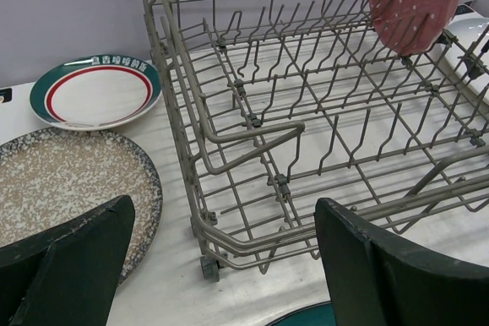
> How far should the end effector advance along its axis to be level with the speckled plate at (51,174)?
7.6 inches
> how far left-right is the speckled plate at (51,174) relative to the hand
left by 9.6 inches
